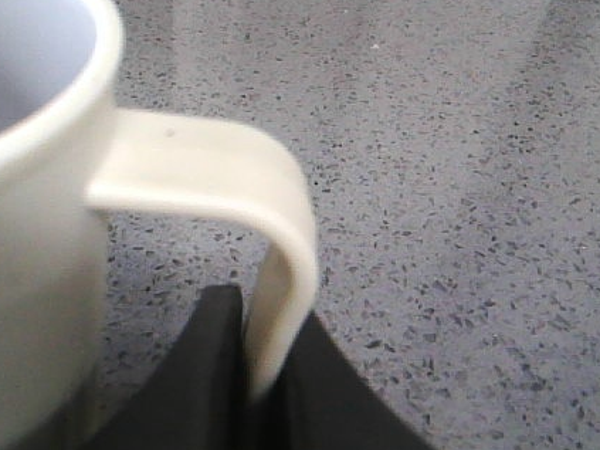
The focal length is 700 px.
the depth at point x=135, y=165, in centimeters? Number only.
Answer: 7.4
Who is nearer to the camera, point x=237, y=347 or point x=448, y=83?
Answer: point x=237, y=347
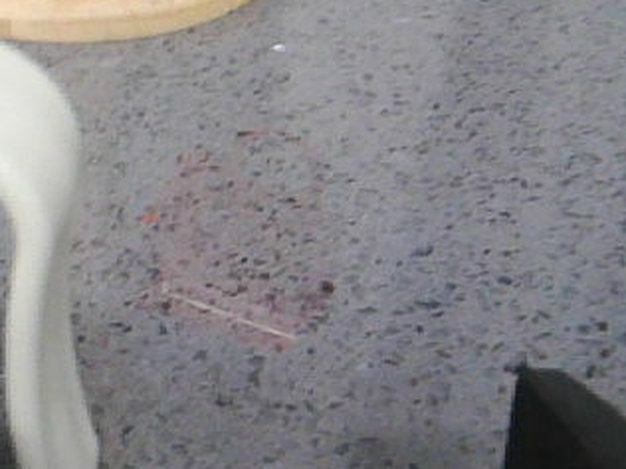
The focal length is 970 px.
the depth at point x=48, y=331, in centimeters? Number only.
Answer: 9.7
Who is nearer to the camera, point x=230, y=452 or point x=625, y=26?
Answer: point x=230, y=452
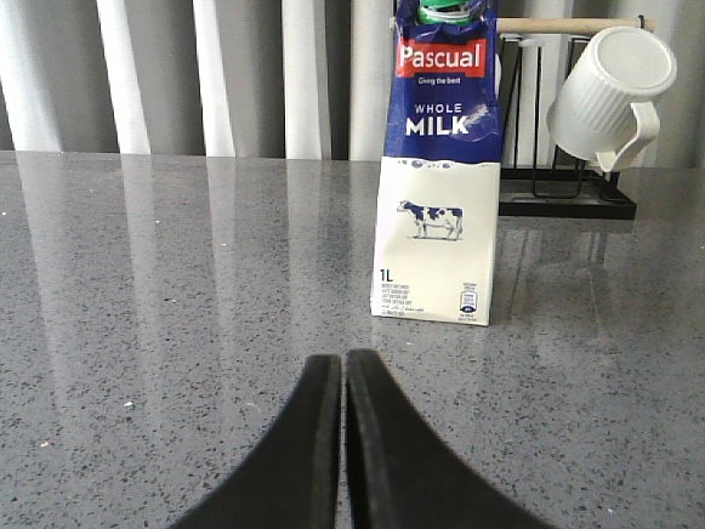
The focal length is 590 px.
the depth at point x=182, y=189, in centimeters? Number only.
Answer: 64.4
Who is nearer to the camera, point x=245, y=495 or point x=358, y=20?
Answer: point x=245, y=495
